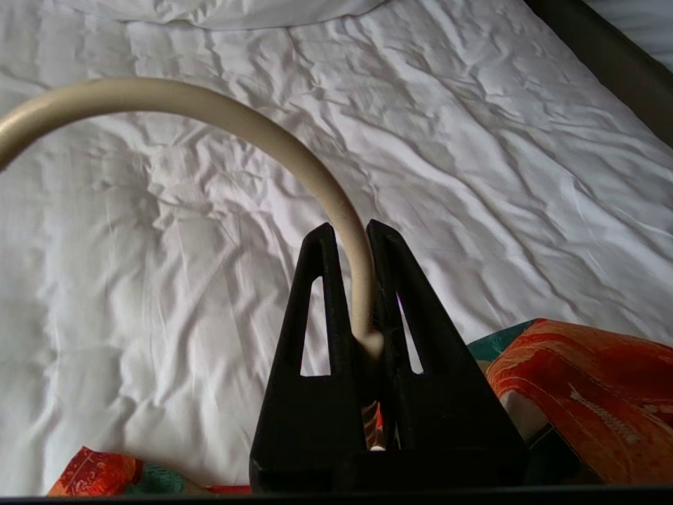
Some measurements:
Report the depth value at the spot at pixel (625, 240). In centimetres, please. 53.9
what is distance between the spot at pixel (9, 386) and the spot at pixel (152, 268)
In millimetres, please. 165
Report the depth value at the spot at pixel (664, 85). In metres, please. 1.292
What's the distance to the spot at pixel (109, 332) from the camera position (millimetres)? 429
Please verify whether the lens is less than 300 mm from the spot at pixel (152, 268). no
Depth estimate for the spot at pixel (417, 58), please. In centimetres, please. 71.6
